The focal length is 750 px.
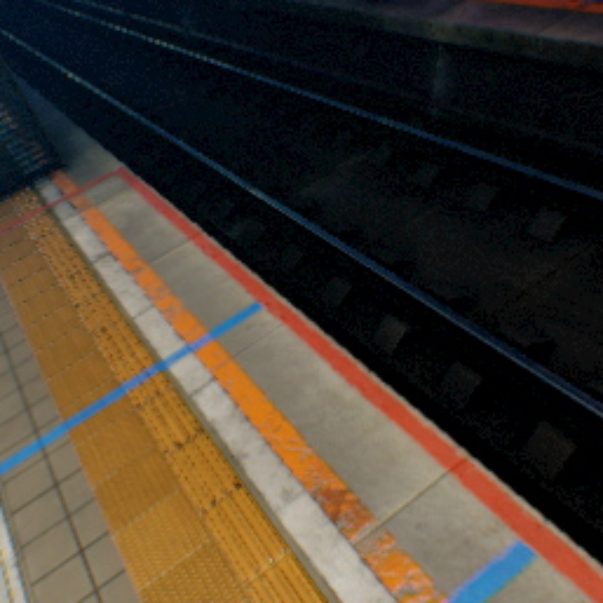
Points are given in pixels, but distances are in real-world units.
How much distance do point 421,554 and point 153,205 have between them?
549 centimetres

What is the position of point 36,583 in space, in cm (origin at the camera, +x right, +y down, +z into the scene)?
(-157, 166, 463)

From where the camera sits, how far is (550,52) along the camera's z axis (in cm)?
839

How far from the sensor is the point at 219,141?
12421mm

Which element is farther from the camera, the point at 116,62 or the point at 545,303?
the point at 116,62

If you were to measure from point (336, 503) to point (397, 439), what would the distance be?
530mm

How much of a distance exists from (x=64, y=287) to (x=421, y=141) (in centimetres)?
479

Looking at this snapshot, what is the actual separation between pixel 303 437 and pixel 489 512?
1.31 meters

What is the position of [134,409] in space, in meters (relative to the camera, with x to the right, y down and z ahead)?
(-1.21, 0.77, 5.58)

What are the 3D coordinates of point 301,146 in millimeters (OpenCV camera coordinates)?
(13, -2363, 11184)

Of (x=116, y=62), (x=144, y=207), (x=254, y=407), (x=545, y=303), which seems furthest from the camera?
(x=116, y=62)

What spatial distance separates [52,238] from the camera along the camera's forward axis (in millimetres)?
8476

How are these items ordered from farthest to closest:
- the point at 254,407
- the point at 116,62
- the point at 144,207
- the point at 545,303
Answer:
the point at 116,62 → the point at 144,207 → the point at 545,303 → the point at 254,407

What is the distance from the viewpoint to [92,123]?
15521mm

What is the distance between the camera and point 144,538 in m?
4.60

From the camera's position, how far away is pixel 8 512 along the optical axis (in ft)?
17.1

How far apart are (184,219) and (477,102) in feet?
14.6

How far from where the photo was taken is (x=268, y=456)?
4.77 meters

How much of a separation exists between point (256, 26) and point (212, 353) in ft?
36.2

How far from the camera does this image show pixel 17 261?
8.31 meters

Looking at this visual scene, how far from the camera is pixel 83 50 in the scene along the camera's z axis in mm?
21149

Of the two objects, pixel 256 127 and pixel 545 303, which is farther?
pixel 256 127
